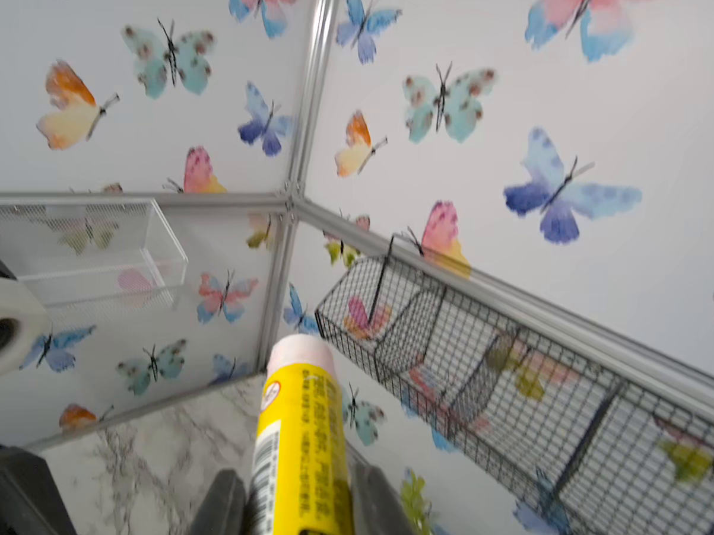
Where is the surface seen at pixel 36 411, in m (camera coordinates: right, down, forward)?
(-0.578, 0.244, 0.628)

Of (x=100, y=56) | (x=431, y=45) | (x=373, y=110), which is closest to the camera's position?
(x=100, y=56)

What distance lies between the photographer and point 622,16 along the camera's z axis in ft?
1.613

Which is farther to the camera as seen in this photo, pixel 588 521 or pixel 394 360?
pixel 394 360

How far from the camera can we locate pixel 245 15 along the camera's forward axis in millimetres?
659

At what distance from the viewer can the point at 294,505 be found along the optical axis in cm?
7.1

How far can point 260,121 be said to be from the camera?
75.0cm

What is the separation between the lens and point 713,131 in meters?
0.454

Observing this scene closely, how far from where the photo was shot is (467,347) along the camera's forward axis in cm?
62.9

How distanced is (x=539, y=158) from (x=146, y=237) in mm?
595

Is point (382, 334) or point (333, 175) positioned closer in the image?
point (382, 334)

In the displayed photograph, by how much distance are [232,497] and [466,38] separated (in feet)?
2.138

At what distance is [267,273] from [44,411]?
50.6 centimetres

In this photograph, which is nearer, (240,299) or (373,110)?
(373,110)

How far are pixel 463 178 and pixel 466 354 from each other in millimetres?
243

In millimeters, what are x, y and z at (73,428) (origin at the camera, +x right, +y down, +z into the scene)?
(-549, 292, 686)

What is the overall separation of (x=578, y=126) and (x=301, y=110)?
476mm

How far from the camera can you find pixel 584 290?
53.9cm

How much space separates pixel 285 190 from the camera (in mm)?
841

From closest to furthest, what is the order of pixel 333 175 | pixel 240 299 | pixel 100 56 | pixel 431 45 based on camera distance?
pixel 100 56 → pixel 431 45 → pixel 333 175 → pixel 240 299

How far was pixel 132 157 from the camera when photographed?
1.975 feet

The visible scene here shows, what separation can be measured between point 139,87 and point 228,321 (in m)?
0.485

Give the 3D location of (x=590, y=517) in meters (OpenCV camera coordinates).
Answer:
(0.275, 0.283, 0.540)
